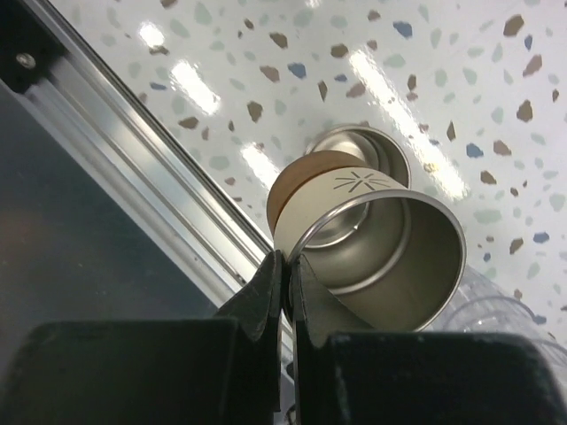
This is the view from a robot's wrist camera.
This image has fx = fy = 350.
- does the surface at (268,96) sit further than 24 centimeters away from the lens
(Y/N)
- Y
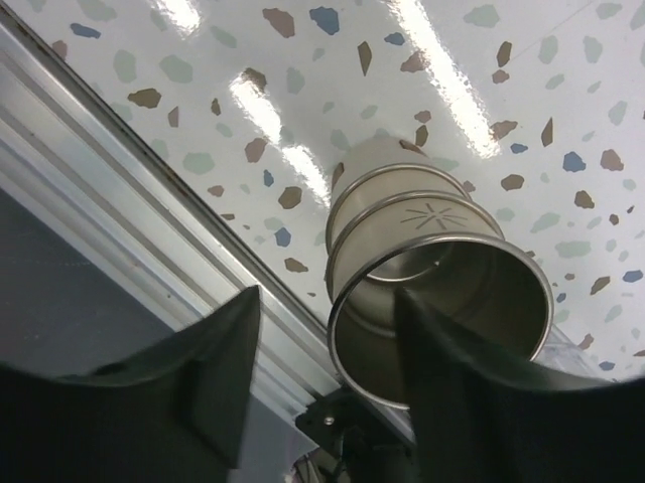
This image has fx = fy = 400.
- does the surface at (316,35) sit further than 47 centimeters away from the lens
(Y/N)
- N
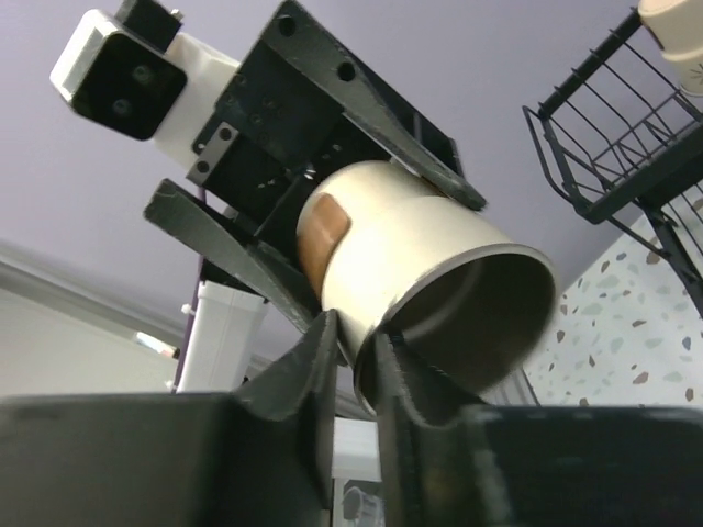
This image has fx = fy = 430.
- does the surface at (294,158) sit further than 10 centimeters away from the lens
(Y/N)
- Y
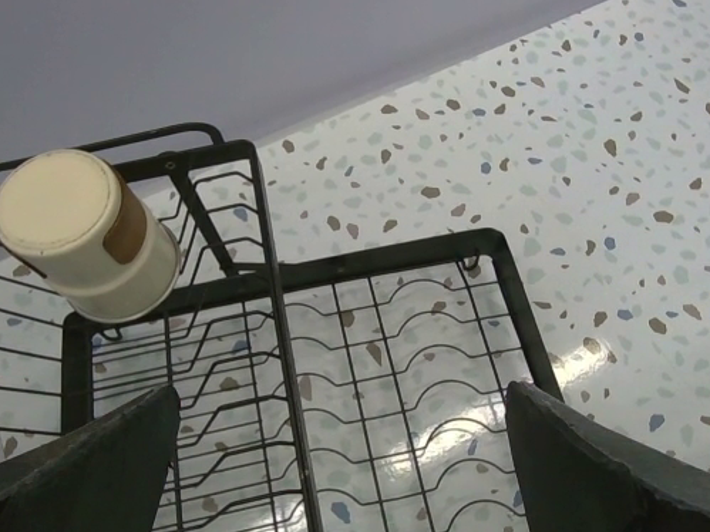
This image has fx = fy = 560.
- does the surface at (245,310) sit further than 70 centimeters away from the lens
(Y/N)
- N
